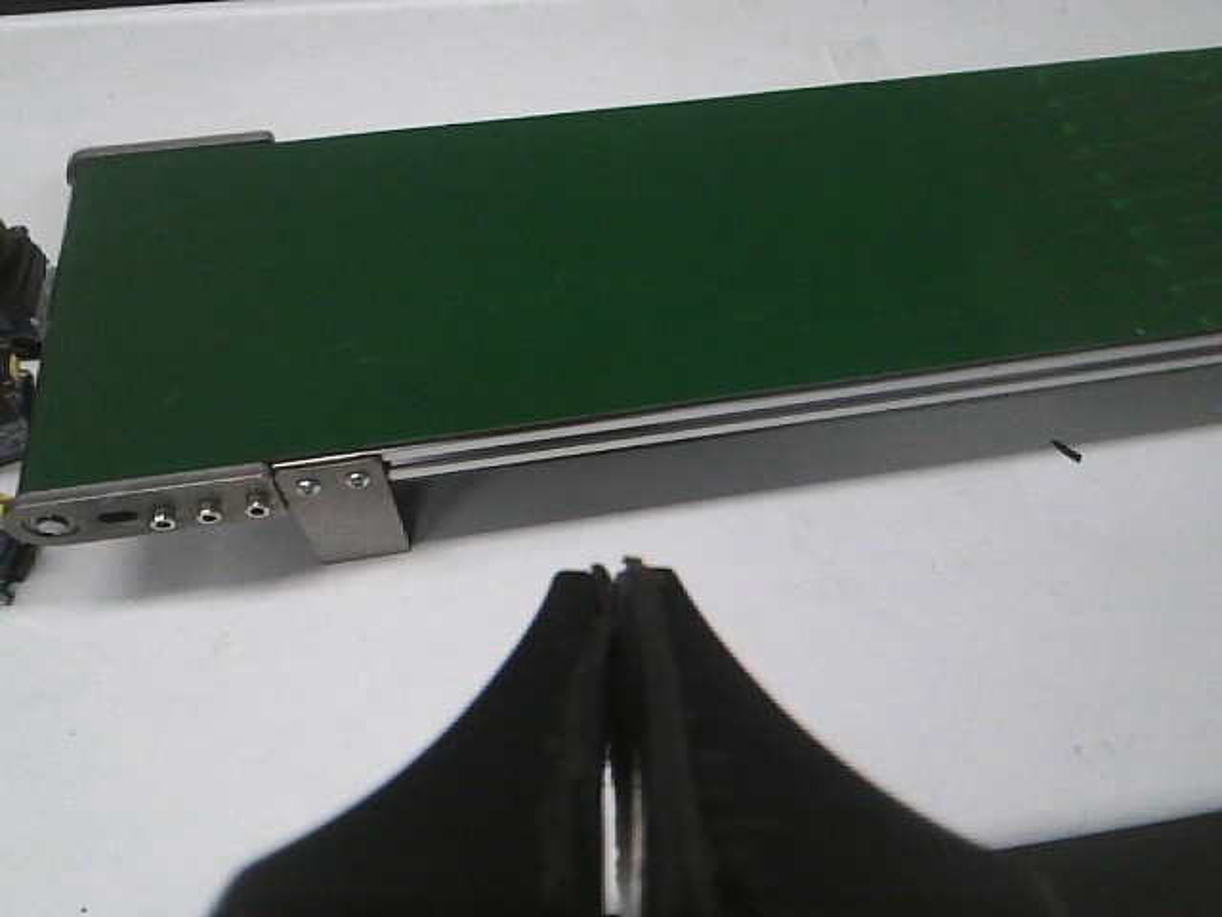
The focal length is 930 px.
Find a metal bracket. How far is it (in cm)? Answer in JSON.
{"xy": [340, 501], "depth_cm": 31.9}
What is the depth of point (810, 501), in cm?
37.7
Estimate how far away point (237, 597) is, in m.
0.349
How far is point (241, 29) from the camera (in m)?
0.524
